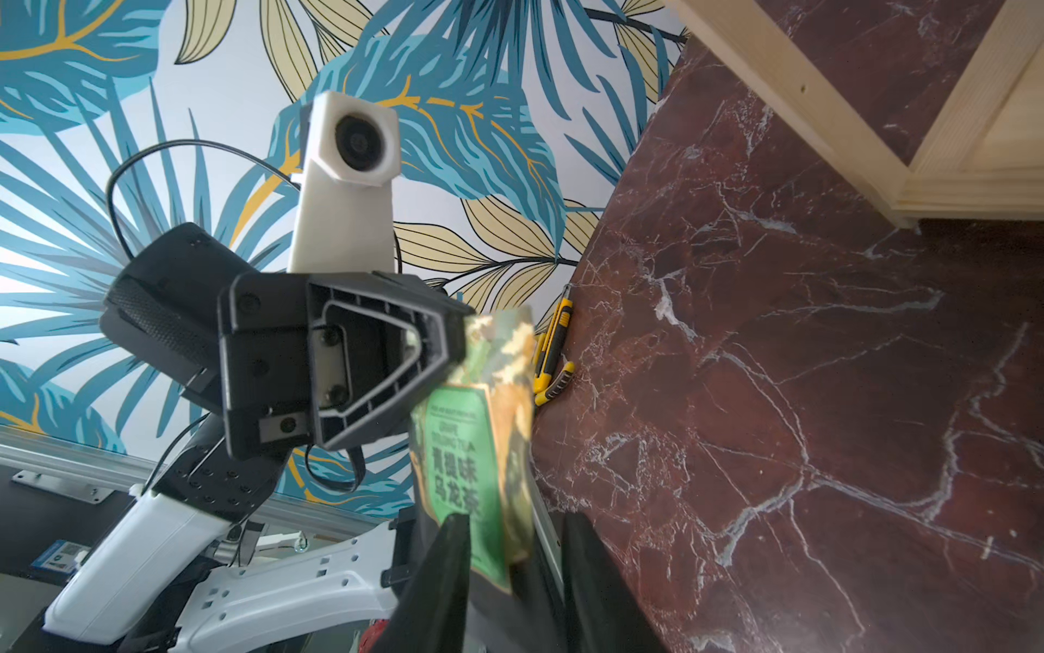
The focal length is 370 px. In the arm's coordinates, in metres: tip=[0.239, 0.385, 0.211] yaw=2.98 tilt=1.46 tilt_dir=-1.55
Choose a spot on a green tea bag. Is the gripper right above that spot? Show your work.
Green tea bag: at (473, 420)
Going straight down, the gripper lands at: (515, 530)
Error right in the picture ~ 0.008 m (as if seen from straight overhead; perspective puts the point's pixel left of the landing spot)
Error up in the picture ~ 0.021 m
Picture right, in the arm's axes = (cos(yaw), sin(yaw)) = (cos(2.98), sin(2.98)) = (-0.987, 0.161)
Picture up, in the arm's axes = (-sin(yaw), cos(yaw)) = (-0.161, -0.987)
Move = error right * picture right + error up * picture up = 0.008 * (-0.987, 0.161) + 0.021 * (-0.161, -0.987) = (-0.011, -0.019) m
Goal = tip + move = (0.239, 0.385) + (-0.011, -0.019) = (0.228, 0.366) m
Length of the move = sqrt((-0.011)**2 + (-0.019)**2) = 0.022 m
Lined up (within 0.02 m)? 0.022 >= 0.02, so no
